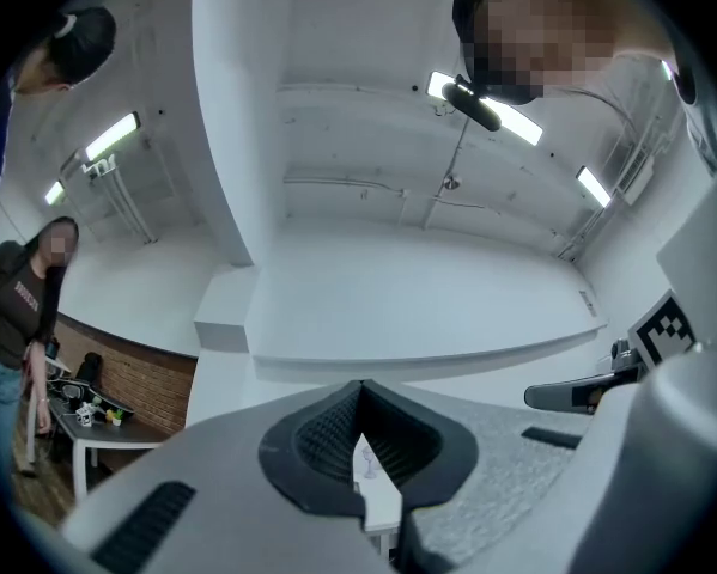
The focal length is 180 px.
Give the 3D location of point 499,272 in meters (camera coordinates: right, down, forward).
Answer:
(1.744, -0.194, 1.909)

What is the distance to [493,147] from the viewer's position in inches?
58.98

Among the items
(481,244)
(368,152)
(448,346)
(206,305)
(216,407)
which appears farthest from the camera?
(481,244)

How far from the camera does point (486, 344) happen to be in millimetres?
1319

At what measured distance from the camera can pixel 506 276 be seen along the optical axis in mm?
1879

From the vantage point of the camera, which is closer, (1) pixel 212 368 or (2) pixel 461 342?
(1) pixel 212 368

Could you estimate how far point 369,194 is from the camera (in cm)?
186.8

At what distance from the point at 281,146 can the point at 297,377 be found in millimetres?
2121

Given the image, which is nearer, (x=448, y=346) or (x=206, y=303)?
(x=206, y=303)

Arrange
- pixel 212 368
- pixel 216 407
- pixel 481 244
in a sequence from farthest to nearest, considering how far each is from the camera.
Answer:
pixel 481 244 → pixel 212 368 → pixel 216 407

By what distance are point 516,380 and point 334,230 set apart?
2417mm

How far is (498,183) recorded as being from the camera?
1.84 m

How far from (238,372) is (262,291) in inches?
24.34

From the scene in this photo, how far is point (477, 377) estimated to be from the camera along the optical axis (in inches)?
50.75

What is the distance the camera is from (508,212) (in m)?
2.06

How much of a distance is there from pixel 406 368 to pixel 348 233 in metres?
1.45

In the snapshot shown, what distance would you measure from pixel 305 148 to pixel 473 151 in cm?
186.5

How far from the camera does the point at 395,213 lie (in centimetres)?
206.4

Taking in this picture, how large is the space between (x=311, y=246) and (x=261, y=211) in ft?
1.90

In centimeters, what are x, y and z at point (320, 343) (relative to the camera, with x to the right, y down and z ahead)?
(-26.4, 39.2, 119.5)

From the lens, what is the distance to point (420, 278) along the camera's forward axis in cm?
166.4

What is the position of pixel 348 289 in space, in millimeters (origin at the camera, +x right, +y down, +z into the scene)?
(-79, 24, 1487)

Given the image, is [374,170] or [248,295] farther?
[374,170]
